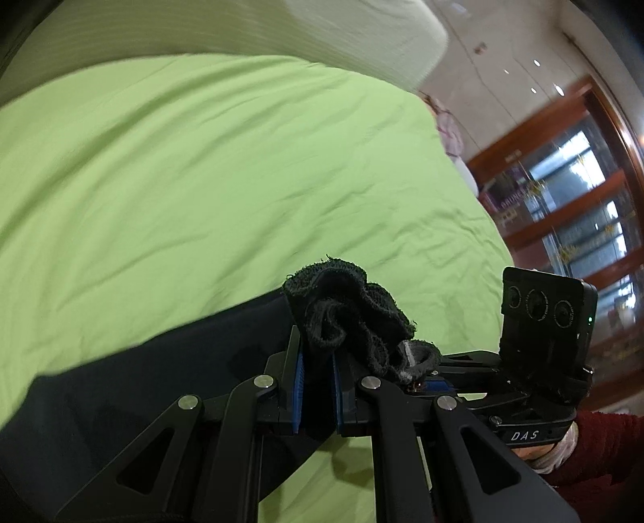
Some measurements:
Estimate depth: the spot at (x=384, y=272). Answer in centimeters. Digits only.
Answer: 28.2
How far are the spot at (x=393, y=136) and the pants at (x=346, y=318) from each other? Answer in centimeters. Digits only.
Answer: 44.1
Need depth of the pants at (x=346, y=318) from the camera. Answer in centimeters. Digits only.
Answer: 10.9
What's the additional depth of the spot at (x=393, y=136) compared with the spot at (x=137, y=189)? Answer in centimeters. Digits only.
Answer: 25.7
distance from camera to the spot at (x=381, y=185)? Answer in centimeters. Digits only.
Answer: 33.9
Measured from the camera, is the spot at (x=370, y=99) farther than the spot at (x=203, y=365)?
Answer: yep
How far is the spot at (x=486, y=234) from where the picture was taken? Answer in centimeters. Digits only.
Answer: 53.3
